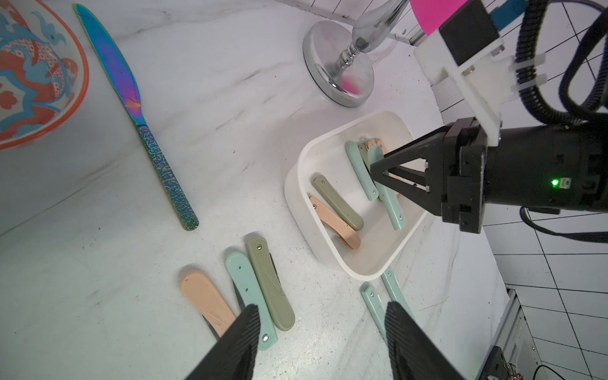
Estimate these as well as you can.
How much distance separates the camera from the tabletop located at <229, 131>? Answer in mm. 253mm
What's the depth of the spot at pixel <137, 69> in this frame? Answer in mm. 215mm
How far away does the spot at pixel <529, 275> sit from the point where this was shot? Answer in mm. 554mm
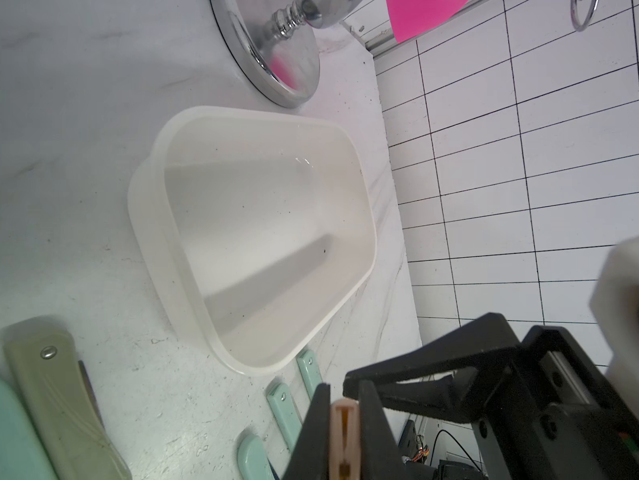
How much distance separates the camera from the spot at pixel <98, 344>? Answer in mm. 161mm
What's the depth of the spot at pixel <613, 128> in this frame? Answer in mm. 445mm
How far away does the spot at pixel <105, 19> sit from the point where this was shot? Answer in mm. 184mm
